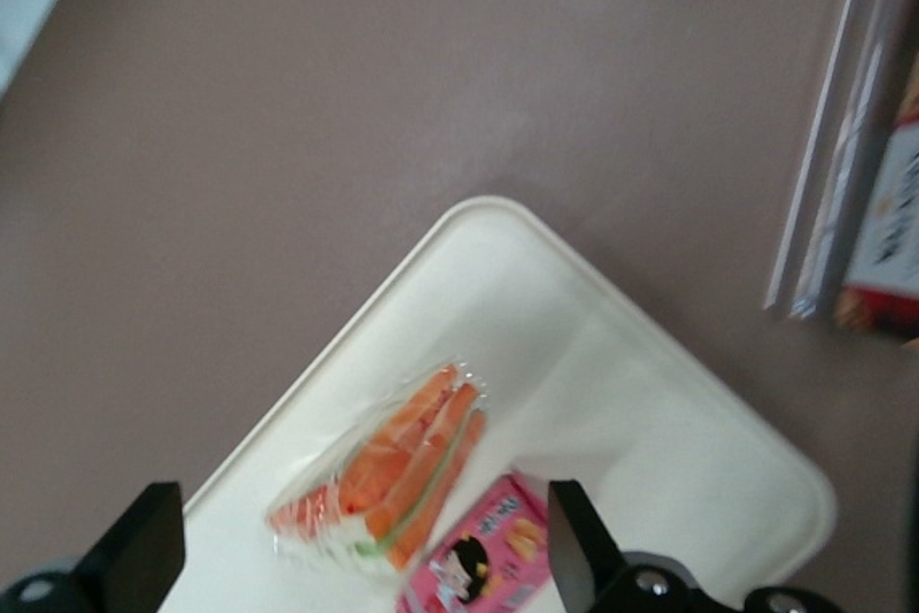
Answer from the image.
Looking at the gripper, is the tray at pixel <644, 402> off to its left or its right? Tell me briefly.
Right, as far as I can tell.
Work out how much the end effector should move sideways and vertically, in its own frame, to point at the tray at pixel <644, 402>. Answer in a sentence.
It's 138 millimetres right and 42 millimetres down.
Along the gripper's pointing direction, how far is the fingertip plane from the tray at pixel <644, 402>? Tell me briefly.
Roughly 183 millimetres ahead of the tips.
